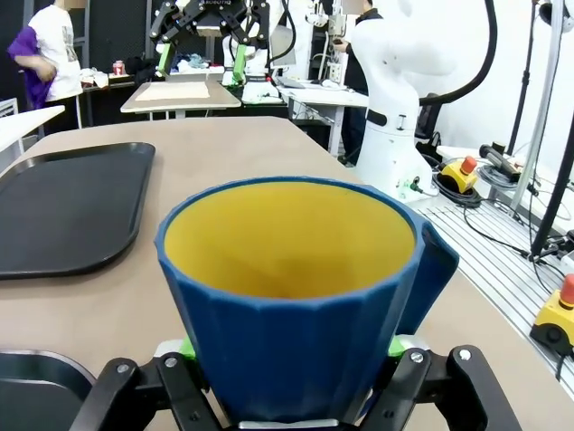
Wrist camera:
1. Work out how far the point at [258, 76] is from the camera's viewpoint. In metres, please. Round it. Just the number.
1.67
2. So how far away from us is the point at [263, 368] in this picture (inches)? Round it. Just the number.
3
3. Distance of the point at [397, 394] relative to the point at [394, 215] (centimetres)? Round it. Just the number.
6
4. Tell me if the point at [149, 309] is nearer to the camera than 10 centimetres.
no
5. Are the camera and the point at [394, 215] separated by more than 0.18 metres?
no
